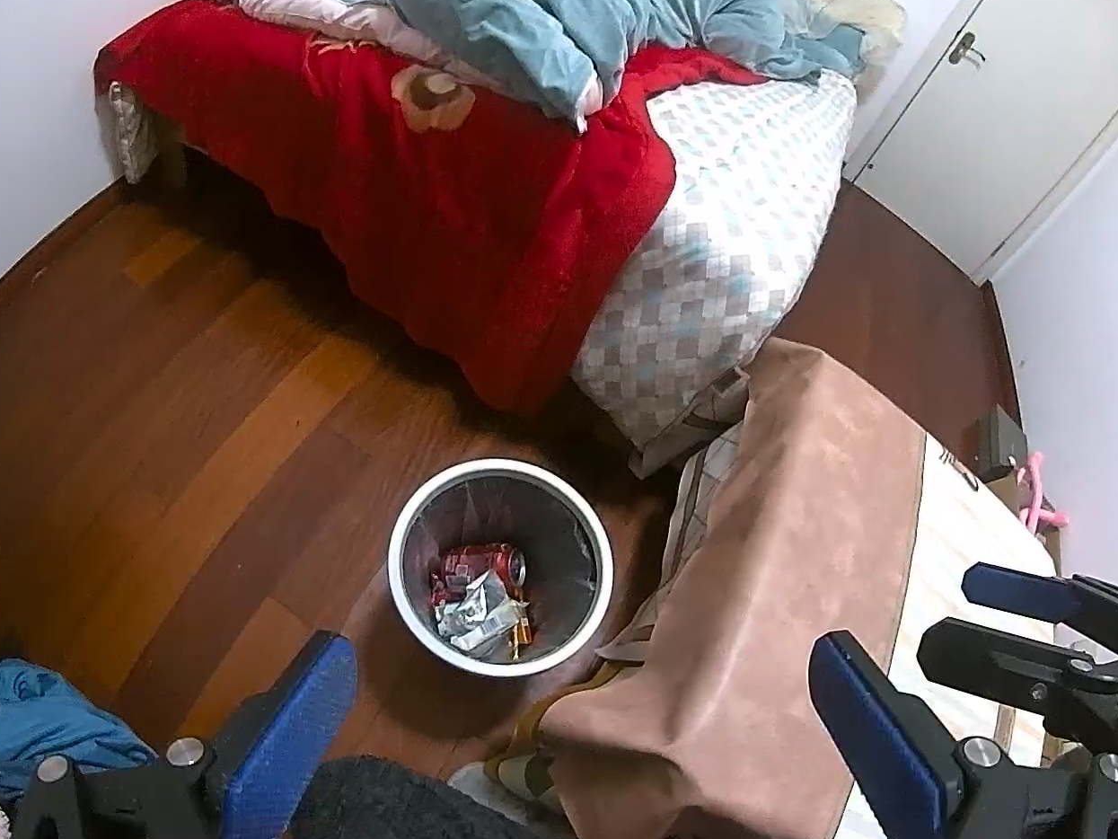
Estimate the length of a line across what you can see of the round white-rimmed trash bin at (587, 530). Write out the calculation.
Real size ≈ 25.1 cm
Edges: (395, 523), (606, 615)
Size in the image = √((606 − 395)² + (615 − 523)²) = 230 px
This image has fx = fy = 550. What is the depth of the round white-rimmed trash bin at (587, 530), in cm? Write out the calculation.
Distance = focal length × real size / size in the image = 550 × 25.1 / 230 = 60.0 cm
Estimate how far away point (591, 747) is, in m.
0.44
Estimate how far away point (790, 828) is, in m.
0.38
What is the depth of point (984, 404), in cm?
167.6
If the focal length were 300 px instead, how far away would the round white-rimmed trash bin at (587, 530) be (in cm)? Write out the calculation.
Distance = focal length × real size / size in the image = 300 × 25.1 / 230 = 32.7 cm
